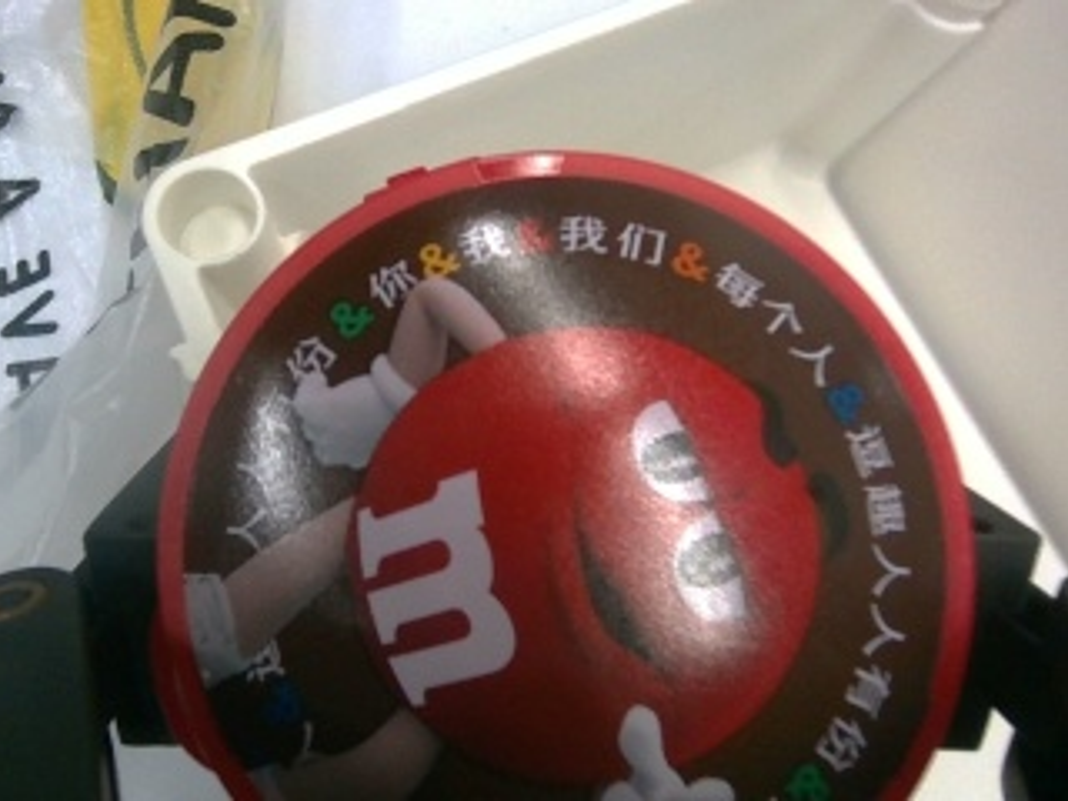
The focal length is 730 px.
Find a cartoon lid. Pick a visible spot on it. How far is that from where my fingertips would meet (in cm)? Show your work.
Where the fingertips would meet: at (510, 442), depth ≈ 11.2 cm
Cartoon lid: at (569, 549), depth ≈ 5.2 cm
Forward = object depth - fingertip depth = 5.2 - 11.2 = -6.0 cm
Right of the fingertips ≈ 0.0 cm
Down from the fingertips ≈ 0.4 cm
Distance = √(forward² + right² + down²) = √((-6.0)² + 0.0² + 0.4²) = 6.0 cm
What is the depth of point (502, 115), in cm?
13.5
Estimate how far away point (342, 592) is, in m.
0.052
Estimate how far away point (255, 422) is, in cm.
5.4
